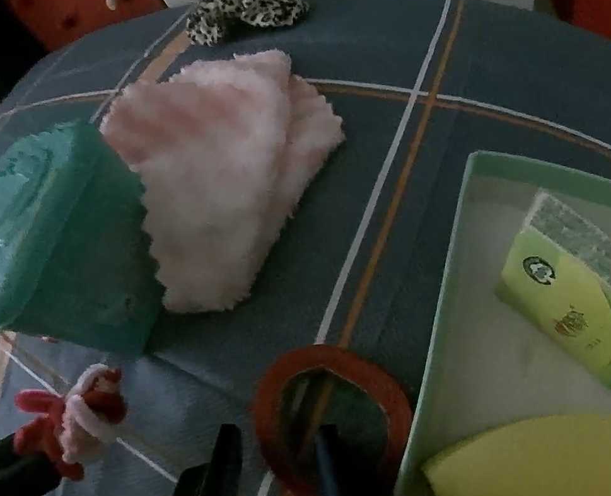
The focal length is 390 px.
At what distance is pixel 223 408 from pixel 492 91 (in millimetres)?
211

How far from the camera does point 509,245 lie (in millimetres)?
141

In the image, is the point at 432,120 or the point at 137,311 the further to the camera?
the point at 432,120

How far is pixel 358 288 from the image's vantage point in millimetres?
152

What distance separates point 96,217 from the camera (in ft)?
0.401

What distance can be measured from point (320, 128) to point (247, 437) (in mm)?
142

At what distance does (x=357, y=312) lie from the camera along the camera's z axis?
147 mm

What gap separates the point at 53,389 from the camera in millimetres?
170

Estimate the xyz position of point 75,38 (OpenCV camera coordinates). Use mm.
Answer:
(-343, -361, 476)

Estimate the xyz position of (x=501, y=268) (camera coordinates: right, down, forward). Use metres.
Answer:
(0.076, 0.004, 0.138)

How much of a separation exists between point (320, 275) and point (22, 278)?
0.367ft

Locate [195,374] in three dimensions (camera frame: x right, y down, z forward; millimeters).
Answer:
(-47, 52, 153)

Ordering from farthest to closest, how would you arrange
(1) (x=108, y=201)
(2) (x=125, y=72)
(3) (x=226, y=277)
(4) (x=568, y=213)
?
(2) (x=125, y=72) → (3) (x=226, y=277) → (1) (x=108, y=201) → (4) (x=568, y=213)

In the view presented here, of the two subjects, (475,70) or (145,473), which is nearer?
(145,473)

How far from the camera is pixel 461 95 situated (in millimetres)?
188

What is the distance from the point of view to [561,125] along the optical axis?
0.167 m

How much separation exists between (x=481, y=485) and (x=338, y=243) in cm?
10.9

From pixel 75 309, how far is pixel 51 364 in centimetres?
9.0

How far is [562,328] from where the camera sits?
0.350 ft

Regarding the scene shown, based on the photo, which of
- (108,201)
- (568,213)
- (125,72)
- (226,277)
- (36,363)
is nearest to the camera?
(568,213)

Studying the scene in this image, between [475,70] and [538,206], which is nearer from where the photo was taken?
[538,206]

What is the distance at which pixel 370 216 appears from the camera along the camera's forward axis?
0.544ft

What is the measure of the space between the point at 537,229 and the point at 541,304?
2.9 centimetres
